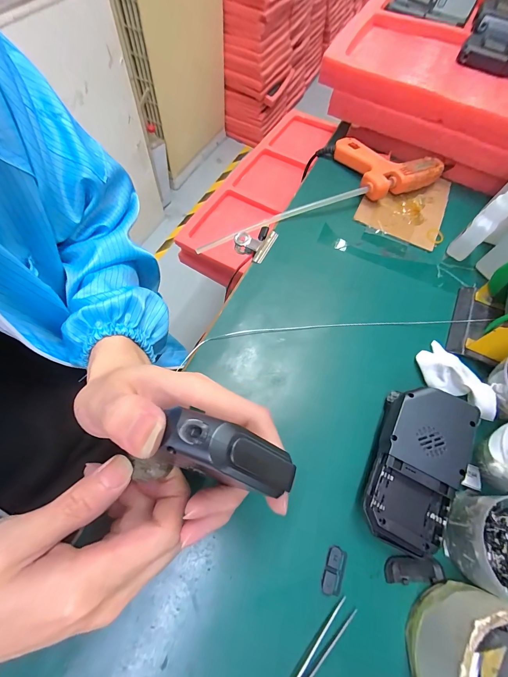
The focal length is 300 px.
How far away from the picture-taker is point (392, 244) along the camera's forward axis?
358mm

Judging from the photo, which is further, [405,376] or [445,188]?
[445,188]

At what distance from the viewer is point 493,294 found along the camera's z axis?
12.38 inches

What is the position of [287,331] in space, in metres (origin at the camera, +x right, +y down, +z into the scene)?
(0.034, -0.007, 0.298)

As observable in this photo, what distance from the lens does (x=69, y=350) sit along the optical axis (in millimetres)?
260

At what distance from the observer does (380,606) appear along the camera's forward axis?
215 millimetres

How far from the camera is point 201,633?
0.651 ft

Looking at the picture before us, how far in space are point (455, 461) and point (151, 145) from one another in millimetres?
1331

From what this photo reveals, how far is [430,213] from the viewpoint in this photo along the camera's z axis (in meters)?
0.376

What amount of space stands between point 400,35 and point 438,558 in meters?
0.685

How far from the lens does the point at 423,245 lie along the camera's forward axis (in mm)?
358

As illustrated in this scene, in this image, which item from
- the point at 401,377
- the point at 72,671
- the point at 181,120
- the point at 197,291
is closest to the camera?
the point at 72,671

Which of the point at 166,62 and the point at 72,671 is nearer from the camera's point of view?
the point at 72,671

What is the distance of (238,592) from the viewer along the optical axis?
21.2 cm

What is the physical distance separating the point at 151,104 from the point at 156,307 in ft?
4.240

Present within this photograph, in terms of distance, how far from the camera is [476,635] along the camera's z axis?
16.3cm

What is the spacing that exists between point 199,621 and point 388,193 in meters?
0.475

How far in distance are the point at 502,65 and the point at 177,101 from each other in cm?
145.9

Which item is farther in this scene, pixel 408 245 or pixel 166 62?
pixel 166 62

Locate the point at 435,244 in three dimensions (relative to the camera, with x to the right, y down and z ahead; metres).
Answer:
(0.221, -0.114, 0.361)

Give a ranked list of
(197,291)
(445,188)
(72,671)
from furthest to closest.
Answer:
(197,291) → (445,188) → (72,671)

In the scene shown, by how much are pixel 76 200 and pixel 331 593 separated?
1.281 feet

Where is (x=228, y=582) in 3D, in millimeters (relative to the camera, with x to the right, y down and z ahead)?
(-19, 177, 214)
